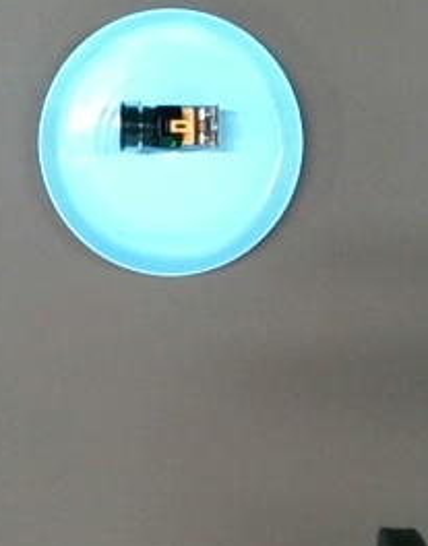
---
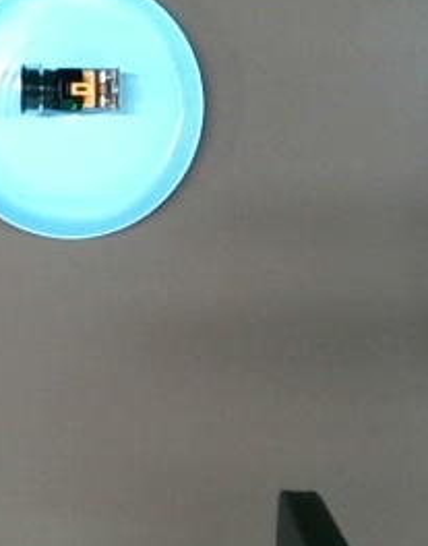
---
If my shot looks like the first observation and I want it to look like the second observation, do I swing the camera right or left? right
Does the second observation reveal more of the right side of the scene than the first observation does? yes
